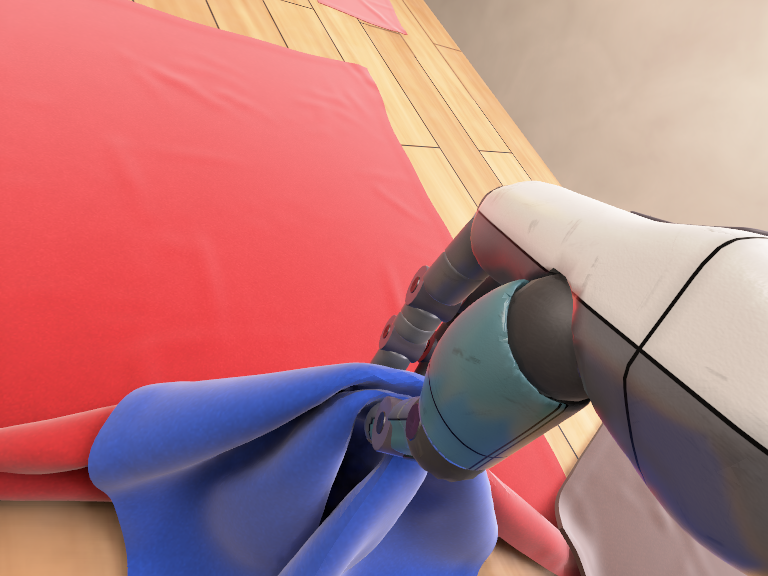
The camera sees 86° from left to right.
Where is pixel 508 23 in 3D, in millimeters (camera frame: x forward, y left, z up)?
(2209, -671, 1425)

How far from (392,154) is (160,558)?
0.529 meters

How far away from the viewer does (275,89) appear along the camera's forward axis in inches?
21.94

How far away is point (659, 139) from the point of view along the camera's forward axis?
1.748 meters

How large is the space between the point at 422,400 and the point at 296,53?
0.654 m

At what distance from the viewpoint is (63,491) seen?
0.235m

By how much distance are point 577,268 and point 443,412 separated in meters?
0.053

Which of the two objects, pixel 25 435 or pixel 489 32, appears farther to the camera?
pixel 489 32

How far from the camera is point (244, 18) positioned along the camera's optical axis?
615 mm

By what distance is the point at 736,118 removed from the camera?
1.544 metres

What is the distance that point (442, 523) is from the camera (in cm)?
28.2

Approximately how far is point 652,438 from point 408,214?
494 millimetres

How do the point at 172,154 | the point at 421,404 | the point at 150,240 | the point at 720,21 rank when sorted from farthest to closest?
the point at 720,21 > the point at 172,154 > the point at 150,240 > the point at 421,404

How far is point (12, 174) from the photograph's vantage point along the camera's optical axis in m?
0.335

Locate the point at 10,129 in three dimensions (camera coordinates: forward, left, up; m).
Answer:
(0.355, 0.323, 0.137)

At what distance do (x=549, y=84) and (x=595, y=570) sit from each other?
2.234m

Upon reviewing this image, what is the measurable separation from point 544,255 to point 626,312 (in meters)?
0.029

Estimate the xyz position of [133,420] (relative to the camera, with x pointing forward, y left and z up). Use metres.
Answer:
(0.214, 0.131, -0.069)

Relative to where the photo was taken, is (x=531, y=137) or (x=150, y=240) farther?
(x=531, y=137)

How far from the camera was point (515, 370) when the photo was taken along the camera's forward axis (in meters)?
0.094

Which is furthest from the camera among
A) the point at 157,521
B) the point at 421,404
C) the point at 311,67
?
the point at 311,67

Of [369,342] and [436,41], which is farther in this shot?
[436,41]

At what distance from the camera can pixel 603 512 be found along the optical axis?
1.412 feet
